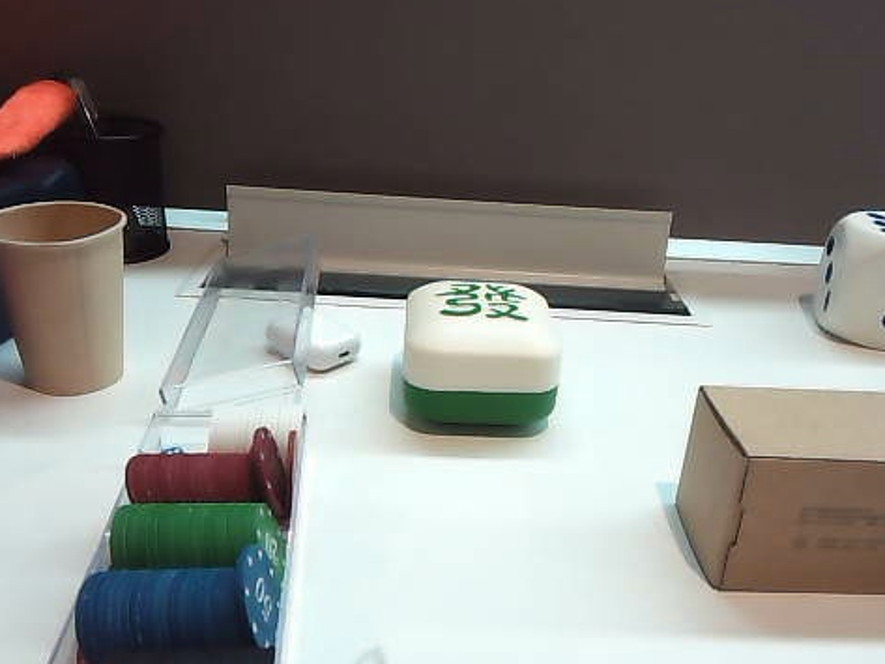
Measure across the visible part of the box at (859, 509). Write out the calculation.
True span: about 8.8 cm
Edge pixels: (857, 592), (862, 394)
Span in the image = sqrt((862 - 857)^2 + (592 - 394)^2) = 198 px
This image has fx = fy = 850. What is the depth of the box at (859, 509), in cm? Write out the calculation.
Distance = focal length * true span / span in the image = 850 * 8.8 / 198 = 37.8 cm
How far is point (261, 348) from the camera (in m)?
0.528
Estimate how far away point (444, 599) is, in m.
0.350
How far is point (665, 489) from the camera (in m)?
0.432
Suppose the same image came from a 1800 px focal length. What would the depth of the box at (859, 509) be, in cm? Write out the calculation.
Distance = focal length * true span / span in the image = 1800 * 8.8 / 198 = 80.0 cm
